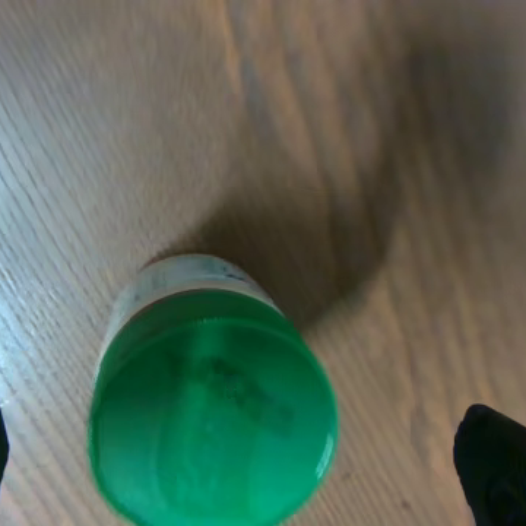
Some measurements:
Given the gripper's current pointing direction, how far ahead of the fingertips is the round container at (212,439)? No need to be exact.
approx. 18 millimetres

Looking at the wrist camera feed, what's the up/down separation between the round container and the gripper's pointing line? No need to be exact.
down by 21 millimetres

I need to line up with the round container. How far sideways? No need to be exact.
left by 3 millimetres

